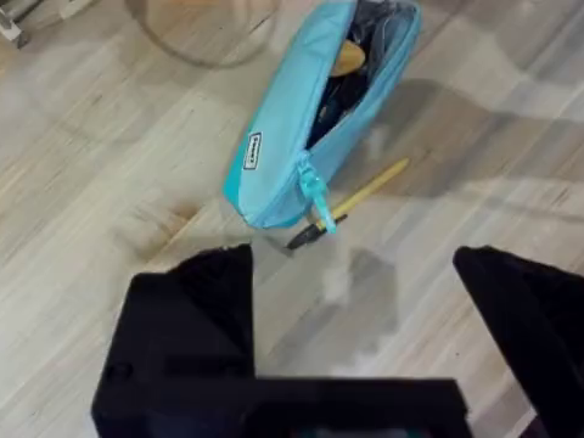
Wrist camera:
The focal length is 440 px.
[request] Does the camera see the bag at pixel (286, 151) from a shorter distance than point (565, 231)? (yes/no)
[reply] Yes
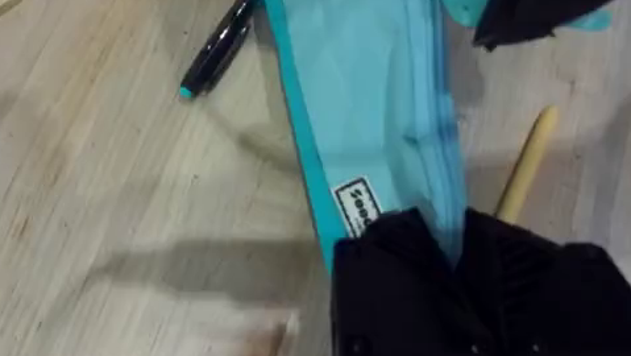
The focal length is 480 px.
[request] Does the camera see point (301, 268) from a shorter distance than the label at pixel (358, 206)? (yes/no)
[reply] No
